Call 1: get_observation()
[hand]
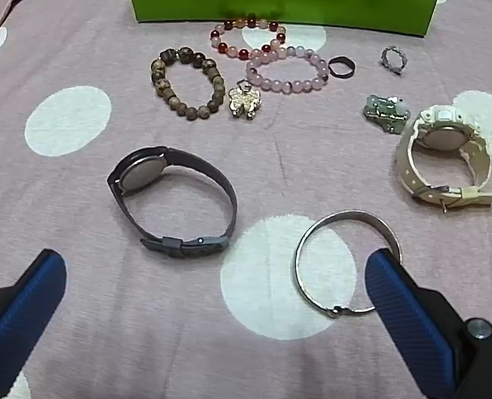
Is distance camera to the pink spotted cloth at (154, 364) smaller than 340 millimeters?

yes

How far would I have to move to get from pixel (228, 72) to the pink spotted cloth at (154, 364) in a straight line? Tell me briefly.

I get 208 millimeters.

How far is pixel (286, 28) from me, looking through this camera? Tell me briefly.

It's roughly 291 millimeters from the lens.

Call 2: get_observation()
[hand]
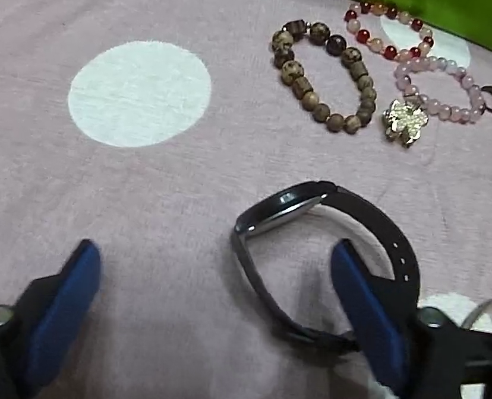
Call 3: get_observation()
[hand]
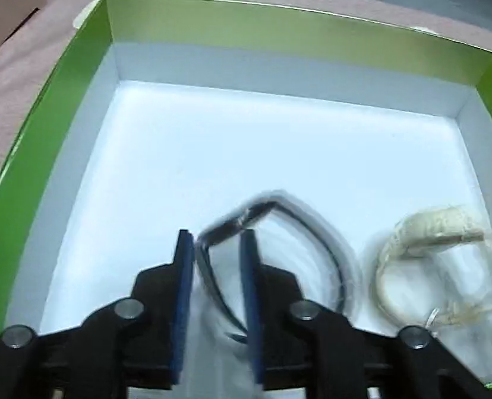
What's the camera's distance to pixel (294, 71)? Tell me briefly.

The camera is 233 millimeters from pixel (294, 71).

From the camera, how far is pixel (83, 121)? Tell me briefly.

That's 189 millimeters.

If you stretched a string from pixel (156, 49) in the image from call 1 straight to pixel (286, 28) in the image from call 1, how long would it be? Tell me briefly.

115 millimeters or so.

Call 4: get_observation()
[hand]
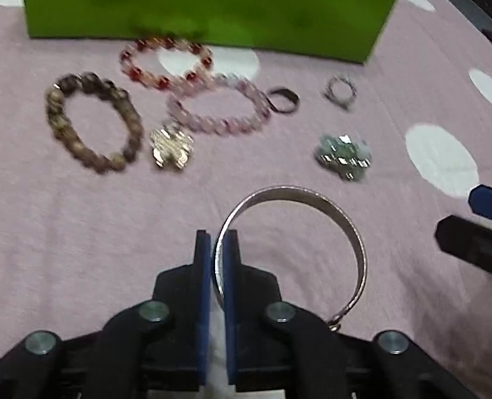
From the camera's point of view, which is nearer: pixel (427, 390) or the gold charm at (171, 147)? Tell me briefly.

I'd say pixel (427, 390).

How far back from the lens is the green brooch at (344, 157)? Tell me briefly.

I'd estimate 205 millimeters.

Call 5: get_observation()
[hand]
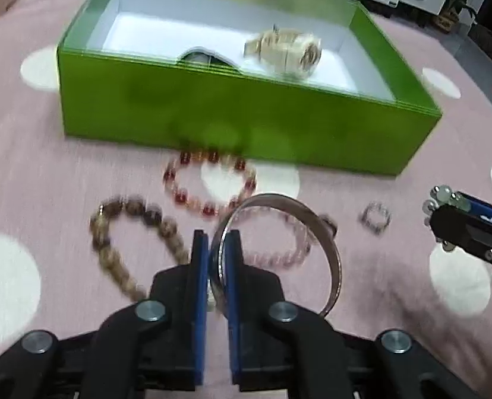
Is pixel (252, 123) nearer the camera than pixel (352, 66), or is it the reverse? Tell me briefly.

Pixel (252, 123), it seems.

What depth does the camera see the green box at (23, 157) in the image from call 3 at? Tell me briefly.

I'd say 132 millimeters.

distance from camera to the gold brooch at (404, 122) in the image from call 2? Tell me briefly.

Its depth is about 164 millimeters.

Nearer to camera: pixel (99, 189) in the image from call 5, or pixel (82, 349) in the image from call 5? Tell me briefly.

That would be pixel (82, 349) in the image from call 5.

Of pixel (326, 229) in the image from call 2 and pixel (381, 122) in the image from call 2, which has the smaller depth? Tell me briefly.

Pixel (326, 229) in the image from call 2 sits closer.

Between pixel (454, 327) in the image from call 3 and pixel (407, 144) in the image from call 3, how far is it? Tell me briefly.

My estimate is 132 millimeters.

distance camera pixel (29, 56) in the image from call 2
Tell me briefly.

It's about 169 millimeters away.

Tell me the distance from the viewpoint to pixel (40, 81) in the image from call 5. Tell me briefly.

It's 259 millimeters away.

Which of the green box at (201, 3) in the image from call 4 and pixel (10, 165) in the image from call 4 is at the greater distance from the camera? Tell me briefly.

I think the green box at (201, 3) in the image from call 4.

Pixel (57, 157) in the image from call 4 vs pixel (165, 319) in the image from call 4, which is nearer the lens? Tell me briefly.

Pixel (165, 319) in the image from call 4, it seems.

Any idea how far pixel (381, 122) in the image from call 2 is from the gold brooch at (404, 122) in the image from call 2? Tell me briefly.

My estimate is 13 millimeters.

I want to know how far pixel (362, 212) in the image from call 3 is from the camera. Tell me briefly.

It's roughly 212 millimeters from the lens.

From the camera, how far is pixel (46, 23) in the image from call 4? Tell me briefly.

Approximately 206 millimeters.

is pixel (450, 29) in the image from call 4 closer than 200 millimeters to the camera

no

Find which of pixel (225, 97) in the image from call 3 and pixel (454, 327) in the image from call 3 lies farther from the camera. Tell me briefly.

Probably pixel (225, 97) in the image from call 3.

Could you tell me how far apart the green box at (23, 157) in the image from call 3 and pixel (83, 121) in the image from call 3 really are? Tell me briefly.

Estimated: 64 millimeters.

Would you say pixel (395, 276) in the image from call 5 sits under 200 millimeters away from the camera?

no

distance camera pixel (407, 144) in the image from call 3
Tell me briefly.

Looks like 243 millimeters.

